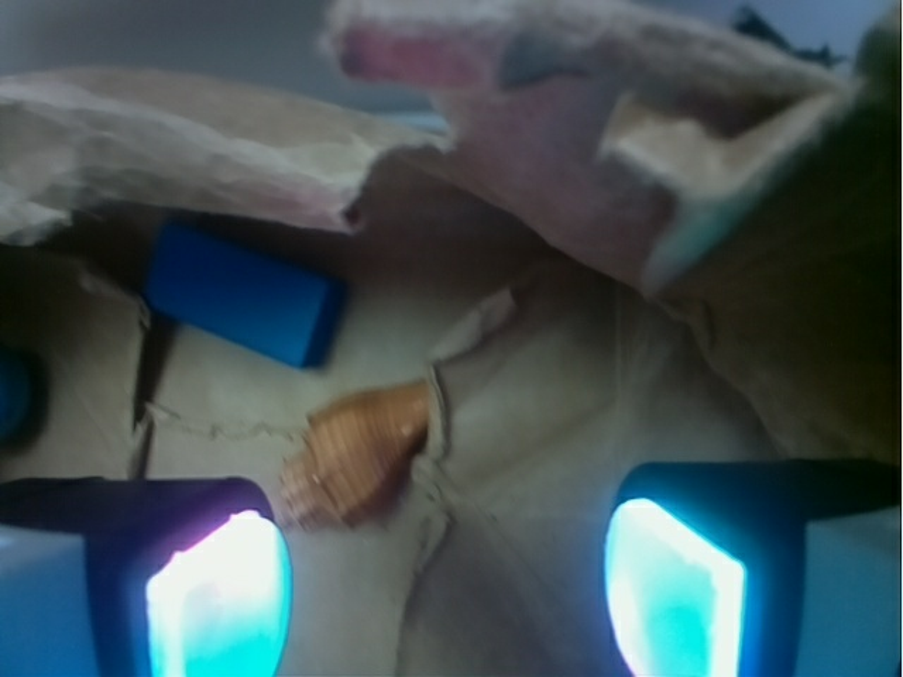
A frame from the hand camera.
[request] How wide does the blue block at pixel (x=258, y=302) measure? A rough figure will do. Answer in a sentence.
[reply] Width-wise, the blue block at pixel (x=258, y=302) comes in at 28 mm.
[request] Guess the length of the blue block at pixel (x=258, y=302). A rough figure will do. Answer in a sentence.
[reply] Lengthwise, the blue block at pixel (x=258, y=302) comes in at around 64 mm.
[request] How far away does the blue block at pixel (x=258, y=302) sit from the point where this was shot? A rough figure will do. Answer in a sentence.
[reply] The range from the camera to the blue block at pixel (x=258, y=302) is 144 mm.
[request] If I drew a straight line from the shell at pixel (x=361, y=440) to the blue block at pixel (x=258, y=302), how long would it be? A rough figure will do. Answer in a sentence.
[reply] The estimated distance from the blue block at pixel (x=258, y=302) to the shell at pixel (x=361, y=440) is 55 mm.
